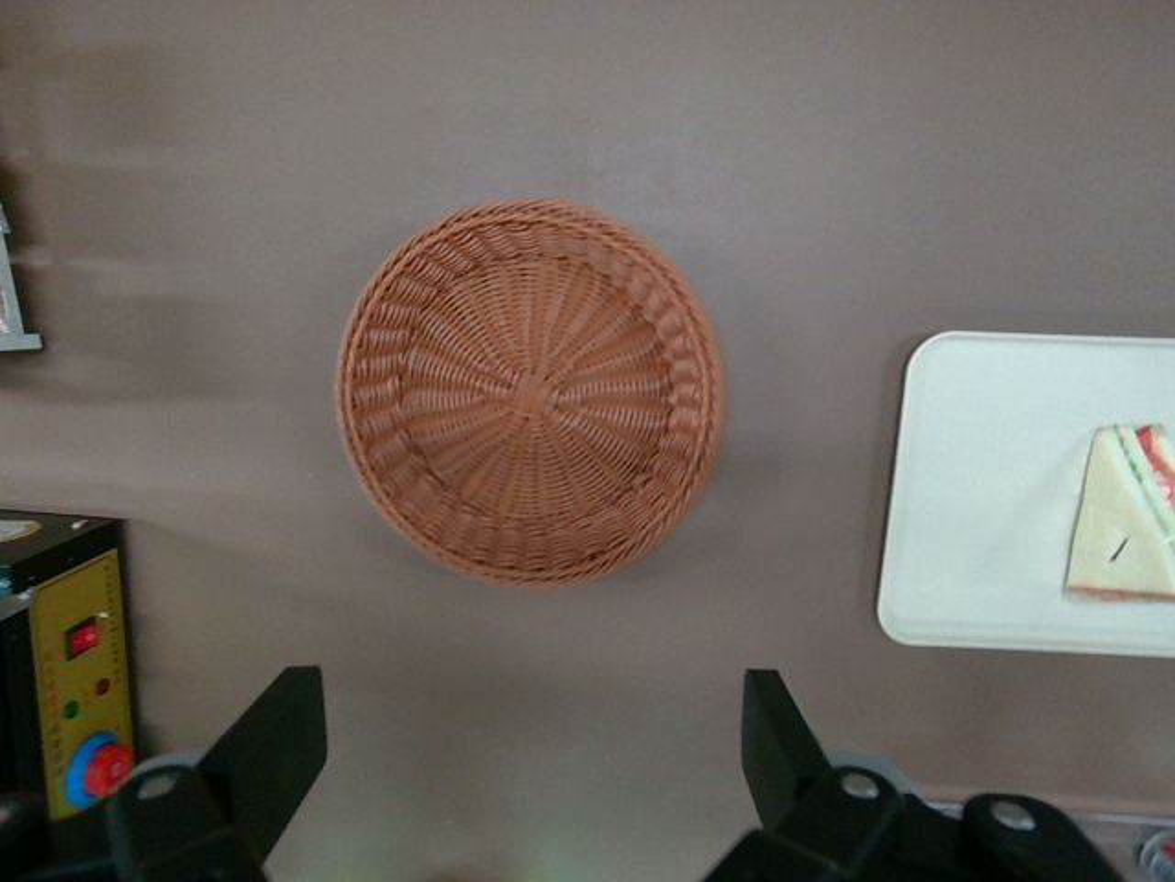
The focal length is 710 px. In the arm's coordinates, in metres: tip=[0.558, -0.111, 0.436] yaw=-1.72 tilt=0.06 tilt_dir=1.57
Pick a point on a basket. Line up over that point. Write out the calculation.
Basket: pixel (531, 392)
Where the gripper would land: (603, 424)
Offset right in the image: about -0.059 m
Offset up in the image: about 0.027 m
Image right, in the arm's axes = (cos(yaw), sin(yaw)) = (cos(-1.72), sin(-1.72)) = (-0.149, -0.989)
Image up, in the arm's axes = (-sin(yaw), cos(yaw)) = (0.989, -0.149)
Move = offset right * image right + offset up * image up = -0.059 * (-0.149, -0.989) + 0.027 * (0.989, -0.149) = (0.035, 0.054) m
Target = tip + move = (0.558, -0.111) + (0.035, 0.054) = (0.593, -0.057) m
Length of the move = sqrt(0.035^2 + 0.054^2) = 0.064 m
Lined up to begin with (within 0.02 m)? 0.064 >= 0.02, so no
